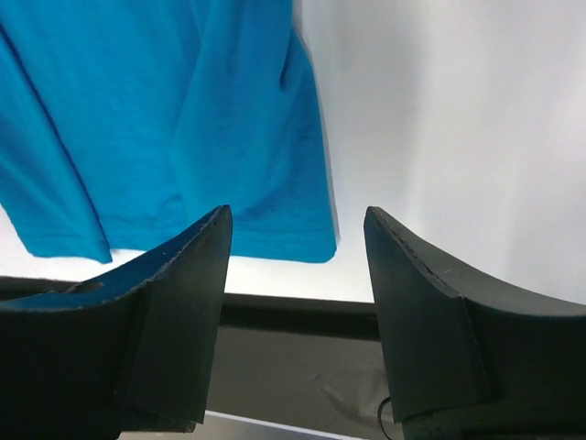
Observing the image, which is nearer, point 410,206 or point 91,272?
point 410,206

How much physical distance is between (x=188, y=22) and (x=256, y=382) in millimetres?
286

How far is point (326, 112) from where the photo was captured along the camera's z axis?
8.12 inches

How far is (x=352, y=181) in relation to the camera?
217 millimetres

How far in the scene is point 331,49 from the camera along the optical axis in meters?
0.19

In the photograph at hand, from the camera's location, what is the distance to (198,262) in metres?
0.10

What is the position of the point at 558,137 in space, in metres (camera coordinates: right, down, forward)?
(0.146, -0.042, 0.178)

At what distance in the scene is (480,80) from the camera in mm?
179

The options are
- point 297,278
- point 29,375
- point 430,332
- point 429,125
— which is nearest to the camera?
point 29,375

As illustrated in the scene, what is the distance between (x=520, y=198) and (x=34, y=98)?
1.119 feet

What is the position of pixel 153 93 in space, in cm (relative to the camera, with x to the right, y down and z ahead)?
(-9.5, -8.4, 23.0)

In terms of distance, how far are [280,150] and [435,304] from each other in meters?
0.16

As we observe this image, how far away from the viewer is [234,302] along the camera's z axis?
0.908 feet

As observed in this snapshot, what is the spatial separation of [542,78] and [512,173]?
5.1 cm

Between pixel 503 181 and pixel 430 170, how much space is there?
4.2 cm

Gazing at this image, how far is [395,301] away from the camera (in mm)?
102

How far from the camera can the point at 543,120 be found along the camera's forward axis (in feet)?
0.58

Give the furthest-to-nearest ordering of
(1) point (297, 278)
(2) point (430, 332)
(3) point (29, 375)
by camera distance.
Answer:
(1) point (297, 278) → (2) point (430, 332) → (3) point (29, 375)

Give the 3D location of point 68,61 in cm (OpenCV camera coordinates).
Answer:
(-15.9, -10.9, 23.7)

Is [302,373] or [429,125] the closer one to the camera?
[429,125]

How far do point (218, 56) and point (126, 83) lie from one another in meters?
0.08

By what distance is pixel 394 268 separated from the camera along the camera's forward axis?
102mm

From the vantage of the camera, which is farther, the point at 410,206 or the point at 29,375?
the point at 410,206
